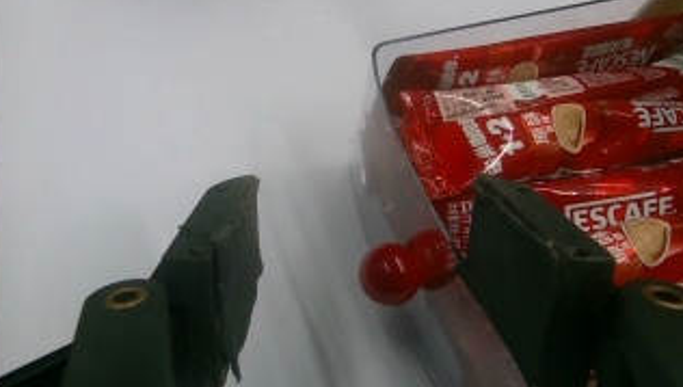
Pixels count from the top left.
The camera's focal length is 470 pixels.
Measure how much further back the spot at (372, 182) is relative to the spot at (610, 191). (Unit: m) Tell me briefly. -> About 0.05 m further away.
Report the depth value at the spot at (111, 44). (Unit: m) Tell me briefly. -> Roughly 0.19 m.
Camera distance of the spot at (452, 178) in m? Tell me briefly. -> The camera is 0.14 m from the spot at (452, 178).
Tell me the distance from the camera to the spot at (11, 288). (Unit: m) Tell me briefly. -> Roughly 0.13 m from the viewpoint.
What's the range from the camera to the spot at (439, 314) in m? Tell me briefly. -> Approximately 0.14 m.
Does the spot at (297, 381) lie beyond 0.2 m of the camera? -> No.
